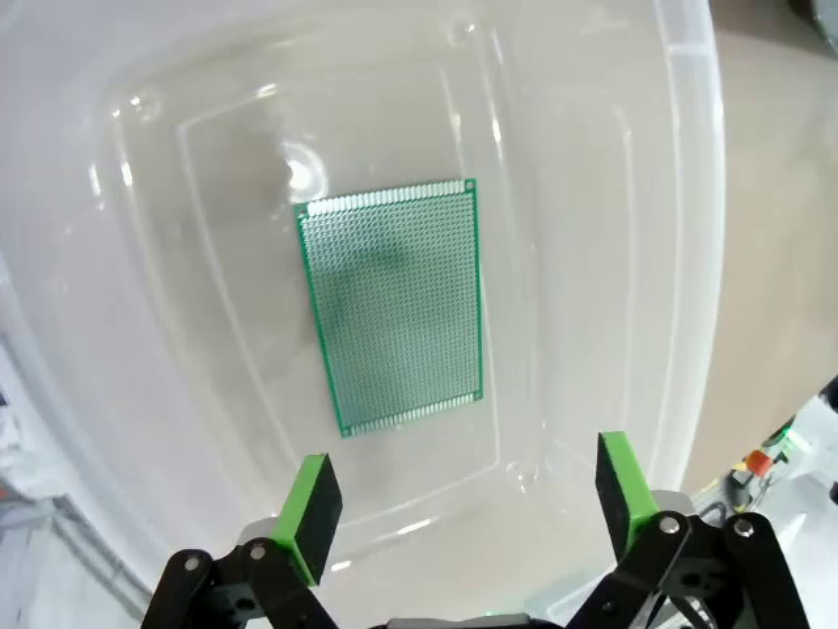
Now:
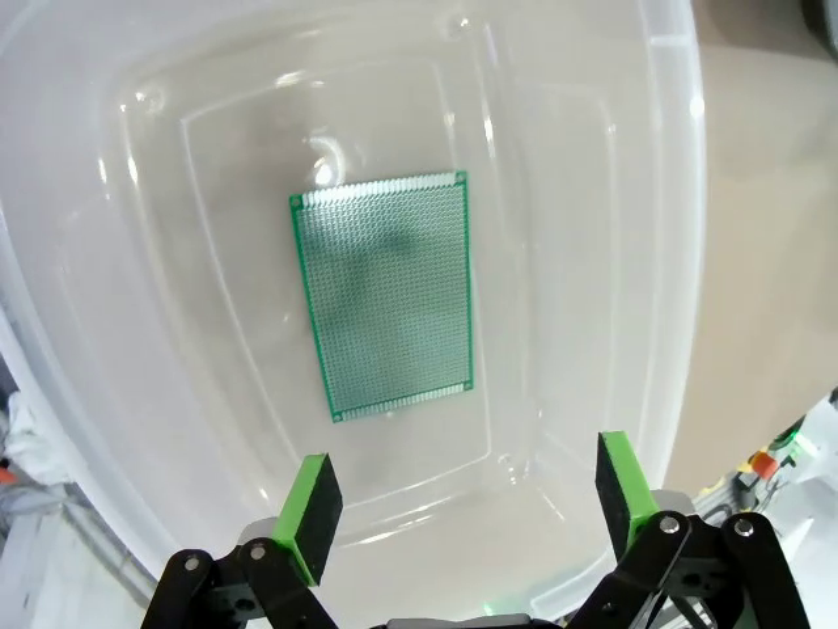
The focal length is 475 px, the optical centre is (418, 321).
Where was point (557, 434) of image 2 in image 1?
[564, 441]
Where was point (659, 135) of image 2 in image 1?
[678, 143]
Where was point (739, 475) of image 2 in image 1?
[732, 472]
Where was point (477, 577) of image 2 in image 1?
[483, 585]
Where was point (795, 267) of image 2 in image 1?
[790, 267]
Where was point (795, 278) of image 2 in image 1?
[790, 277]
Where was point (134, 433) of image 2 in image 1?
[134, 454]
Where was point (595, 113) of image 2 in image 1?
[610, 119]
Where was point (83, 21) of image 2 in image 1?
[75, 22]
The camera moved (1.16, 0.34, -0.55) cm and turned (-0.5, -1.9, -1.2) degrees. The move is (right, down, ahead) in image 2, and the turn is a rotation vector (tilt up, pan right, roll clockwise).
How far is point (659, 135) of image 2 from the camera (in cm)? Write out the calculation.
Same point in image 1: (678, 143)
Lens distortion: too large to triangulate
Depth ~ 13.2 cm
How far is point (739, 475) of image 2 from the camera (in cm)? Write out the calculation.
Same point in image 1: (732, 472)
Lens distortion: too large to triangulate
Depth ~ 74.0 cm
